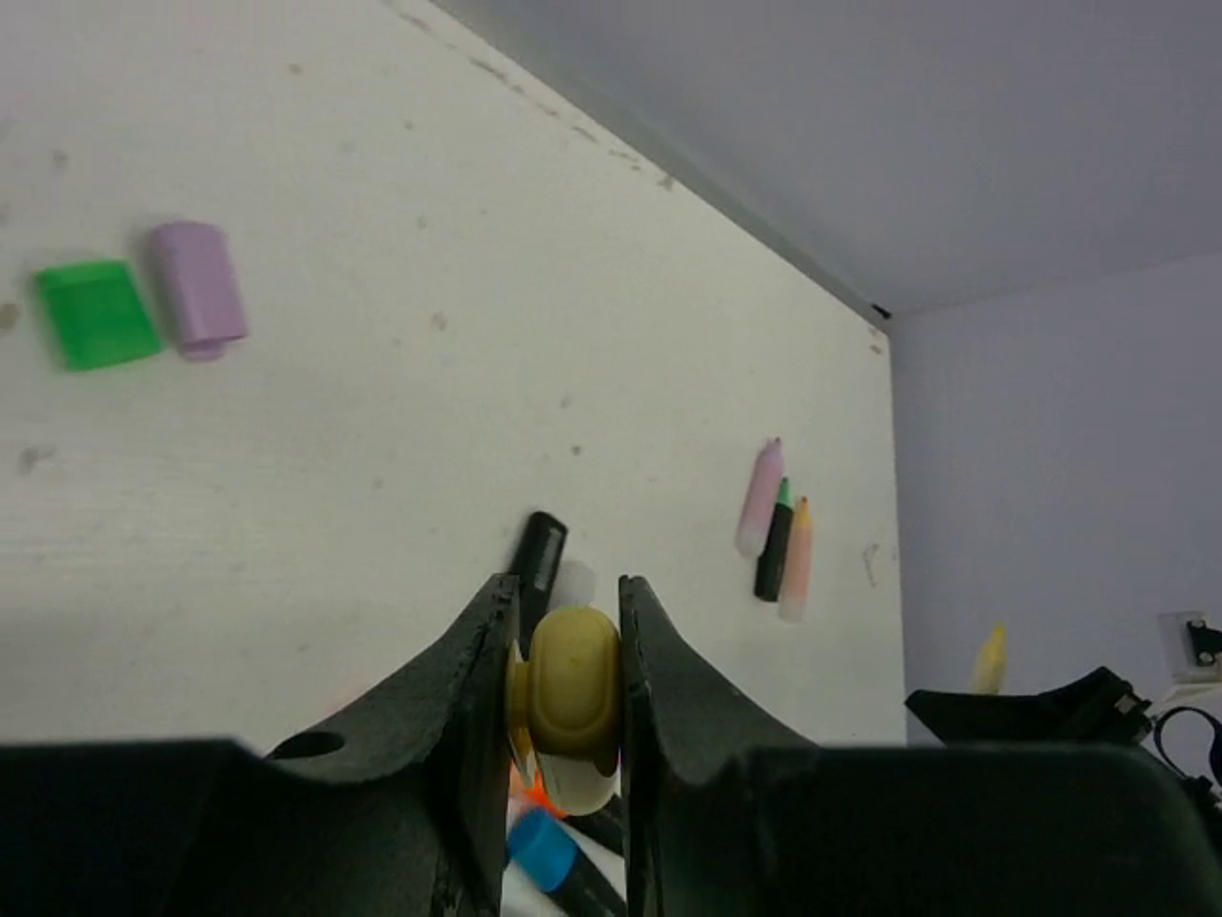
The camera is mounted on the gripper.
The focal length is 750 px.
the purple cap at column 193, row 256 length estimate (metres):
0.046
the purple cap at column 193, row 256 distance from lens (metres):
0.246
